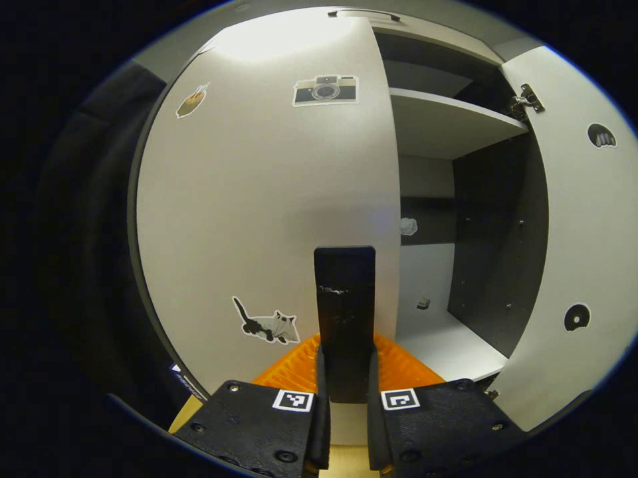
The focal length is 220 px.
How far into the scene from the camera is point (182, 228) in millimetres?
147

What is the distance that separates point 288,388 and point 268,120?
0.184 meters

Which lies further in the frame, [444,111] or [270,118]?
[444,111]

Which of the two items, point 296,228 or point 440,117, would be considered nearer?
point 296,228

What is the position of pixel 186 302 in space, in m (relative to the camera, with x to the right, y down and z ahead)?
(-0.122, 0.063, 0.157)

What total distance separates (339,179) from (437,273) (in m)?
0.427

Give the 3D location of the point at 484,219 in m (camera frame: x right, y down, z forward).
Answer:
(0.306, -0.044, 0.307)

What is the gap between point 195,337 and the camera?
16.2cm

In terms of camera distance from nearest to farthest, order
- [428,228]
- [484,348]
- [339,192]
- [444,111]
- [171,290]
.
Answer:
[339,192], [171,290], [444,111], [484,348], [428,228]

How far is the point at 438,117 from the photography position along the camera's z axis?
0.214m

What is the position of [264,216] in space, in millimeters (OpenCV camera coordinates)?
(-36, -17, 138)

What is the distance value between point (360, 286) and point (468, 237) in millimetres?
402

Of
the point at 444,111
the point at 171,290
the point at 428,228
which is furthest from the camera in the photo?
the point at 428,228

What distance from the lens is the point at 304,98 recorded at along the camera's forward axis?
12.8cm

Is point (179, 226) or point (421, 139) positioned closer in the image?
point (179, 226)

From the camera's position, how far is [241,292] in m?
0.148

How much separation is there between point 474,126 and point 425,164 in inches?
7.85

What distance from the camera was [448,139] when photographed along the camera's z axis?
0.933 ft

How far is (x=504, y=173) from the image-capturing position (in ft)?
0.768

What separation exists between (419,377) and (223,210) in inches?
6.45

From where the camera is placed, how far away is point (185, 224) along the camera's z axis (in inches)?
5.75

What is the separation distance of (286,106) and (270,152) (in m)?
0.045

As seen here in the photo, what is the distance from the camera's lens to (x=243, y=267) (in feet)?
0.476
